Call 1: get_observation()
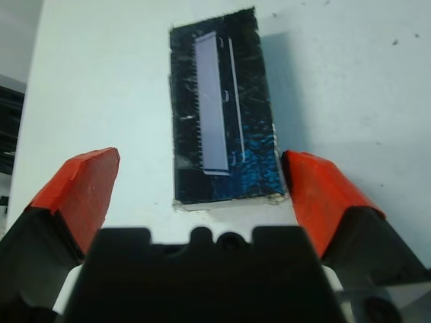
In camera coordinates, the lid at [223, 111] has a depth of 13.7 centimeters.
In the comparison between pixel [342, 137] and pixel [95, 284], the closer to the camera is pixel [95, 284].
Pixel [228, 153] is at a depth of 12.8 centimeters.
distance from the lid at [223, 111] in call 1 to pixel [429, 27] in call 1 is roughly 10.8 centimeters
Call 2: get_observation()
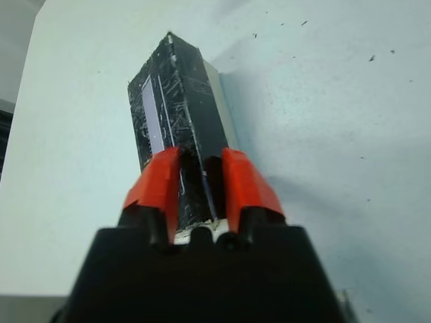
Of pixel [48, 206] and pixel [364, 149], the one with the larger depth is pixel [48, 206].
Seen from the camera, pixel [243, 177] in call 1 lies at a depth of 12.1 centimeters.
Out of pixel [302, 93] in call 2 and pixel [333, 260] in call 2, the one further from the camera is pixel [302, 93] in call 2.
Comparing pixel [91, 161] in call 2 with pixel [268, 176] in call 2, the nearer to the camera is pixel [268, 176] in call 2.
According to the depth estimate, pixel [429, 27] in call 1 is 11.7 centimeters from the camera.
